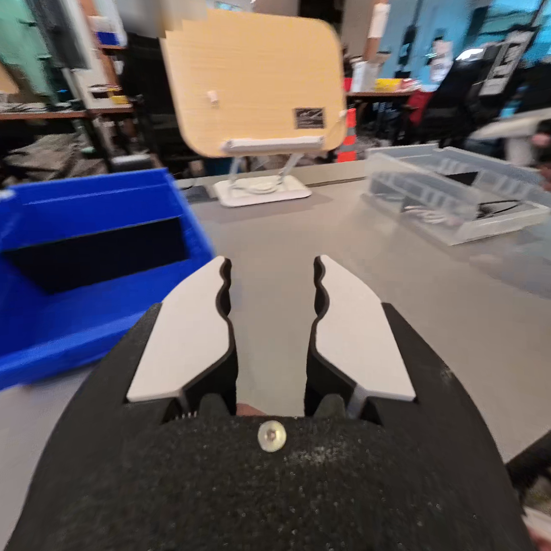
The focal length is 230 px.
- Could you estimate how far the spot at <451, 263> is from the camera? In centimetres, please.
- approx. 37.9 cm
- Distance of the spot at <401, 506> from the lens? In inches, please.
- approx. 1.6 in
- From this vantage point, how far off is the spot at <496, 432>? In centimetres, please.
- approx. 19.7 cm
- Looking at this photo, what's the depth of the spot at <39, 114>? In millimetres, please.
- approx. 1548 mm
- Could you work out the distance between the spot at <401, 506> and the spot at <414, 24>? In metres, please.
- approx. 7.524 m
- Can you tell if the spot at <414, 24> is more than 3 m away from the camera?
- yes
